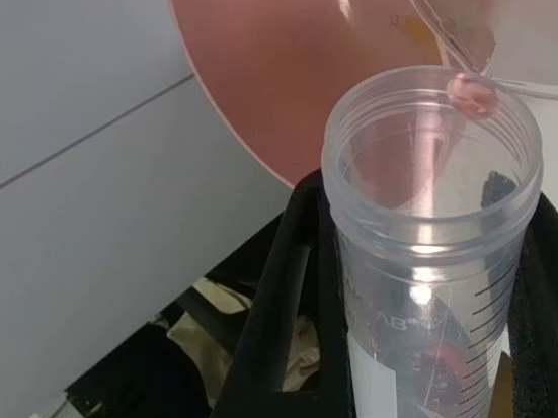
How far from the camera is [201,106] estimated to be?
52.5 centimetres

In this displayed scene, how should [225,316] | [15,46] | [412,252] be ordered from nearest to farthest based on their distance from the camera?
[412,252] < [15,46] < [225,316]

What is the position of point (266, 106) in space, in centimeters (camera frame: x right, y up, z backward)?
(-0.5, 5.0, -32.3)

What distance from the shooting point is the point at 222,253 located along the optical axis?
2.586ft

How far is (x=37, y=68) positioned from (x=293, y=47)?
0.144 m

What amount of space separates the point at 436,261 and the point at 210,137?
1.585ft

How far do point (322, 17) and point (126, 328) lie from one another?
0.490 metres

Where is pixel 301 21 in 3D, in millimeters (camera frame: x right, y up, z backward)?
(12, 90, -317)

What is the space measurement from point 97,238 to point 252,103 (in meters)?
0.267

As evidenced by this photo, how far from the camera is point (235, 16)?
0.311 metres

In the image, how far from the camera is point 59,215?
0.481m

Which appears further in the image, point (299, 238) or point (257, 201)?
point (257, 201)

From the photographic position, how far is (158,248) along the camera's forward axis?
64.5 centimetres

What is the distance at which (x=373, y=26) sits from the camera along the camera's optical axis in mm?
305

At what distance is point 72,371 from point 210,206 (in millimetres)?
214

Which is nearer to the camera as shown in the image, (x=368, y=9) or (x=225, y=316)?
(x=368, y=9)

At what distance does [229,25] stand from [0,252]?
24.4 centimetres

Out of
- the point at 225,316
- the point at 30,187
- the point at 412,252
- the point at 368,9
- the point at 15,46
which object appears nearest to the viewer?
the point at 412,252

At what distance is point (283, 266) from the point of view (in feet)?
0.336

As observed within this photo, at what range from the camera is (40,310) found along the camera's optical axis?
54.9cm

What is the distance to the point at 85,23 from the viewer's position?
1.231 ft

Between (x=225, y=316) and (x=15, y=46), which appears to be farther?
(x=225, y=316)

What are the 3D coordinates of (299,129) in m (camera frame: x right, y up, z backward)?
(0.011, 0.039, -0.321)
